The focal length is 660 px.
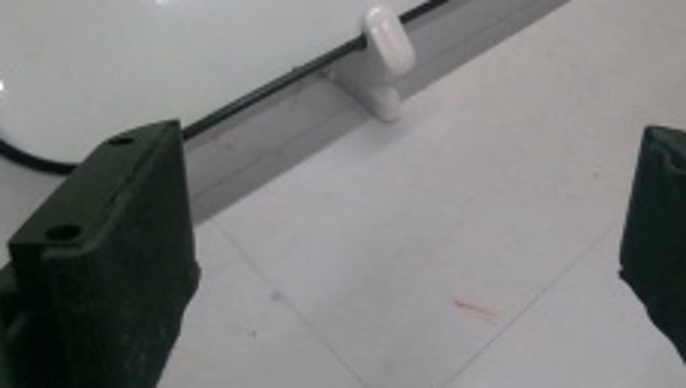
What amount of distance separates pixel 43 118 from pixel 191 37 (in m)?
0.04

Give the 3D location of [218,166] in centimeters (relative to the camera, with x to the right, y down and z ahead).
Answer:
(-3.9, -0.8, 21.1)

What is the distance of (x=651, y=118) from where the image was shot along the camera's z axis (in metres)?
0.25

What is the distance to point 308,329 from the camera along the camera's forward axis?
179 mm

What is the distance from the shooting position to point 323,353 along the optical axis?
175 mm

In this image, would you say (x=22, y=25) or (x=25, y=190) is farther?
(x=25, y=190)

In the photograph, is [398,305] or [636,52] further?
[636,52]

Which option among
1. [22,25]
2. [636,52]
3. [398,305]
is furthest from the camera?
[636,52]

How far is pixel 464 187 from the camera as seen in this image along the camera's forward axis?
0.706 ft

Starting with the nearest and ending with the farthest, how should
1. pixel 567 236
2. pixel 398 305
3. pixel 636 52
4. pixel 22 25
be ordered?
pixel 22 25, pixel 398 305, pixel 567 236, pixel 636 52

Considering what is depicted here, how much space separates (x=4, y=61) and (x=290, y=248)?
8.7 centimetres

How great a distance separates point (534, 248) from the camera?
203 mm

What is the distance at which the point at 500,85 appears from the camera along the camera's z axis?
0.25 metres

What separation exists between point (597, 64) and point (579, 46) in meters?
0.01

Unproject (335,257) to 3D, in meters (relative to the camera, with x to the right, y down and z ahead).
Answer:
(-0.002, 0.019, 0.194)

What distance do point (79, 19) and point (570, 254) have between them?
15.5cm

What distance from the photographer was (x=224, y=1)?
18.6 cm

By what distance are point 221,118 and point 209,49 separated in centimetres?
1.9

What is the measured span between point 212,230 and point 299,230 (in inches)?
1.02

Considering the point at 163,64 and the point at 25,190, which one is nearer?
the point at 163,64

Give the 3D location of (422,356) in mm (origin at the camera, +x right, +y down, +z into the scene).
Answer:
(22, 45, 177)

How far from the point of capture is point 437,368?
0.18 meters

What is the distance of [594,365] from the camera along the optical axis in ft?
0.59
